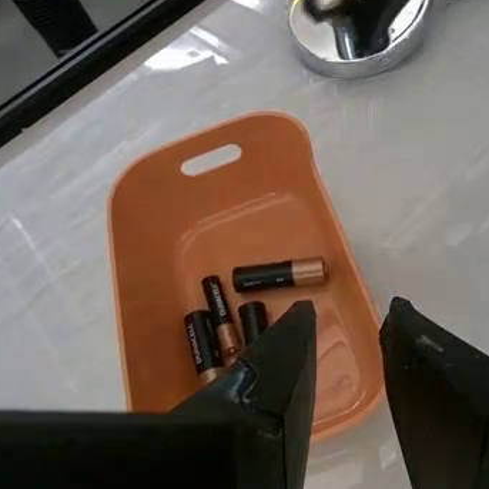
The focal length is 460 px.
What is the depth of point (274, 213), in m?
0.268
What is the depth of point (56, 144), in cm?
34.8
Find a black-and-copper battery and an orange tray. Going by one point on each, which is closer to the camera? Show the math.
Black-and-copper battery: at (294, 273), depth ≈ 22.9 cm
Orange tray: at (244, 214), depth ≈ 27.2 cm
Comparison: 22.9 < 27.2
Closer: black-and-copper battery
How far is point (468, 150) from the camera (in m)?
0.266
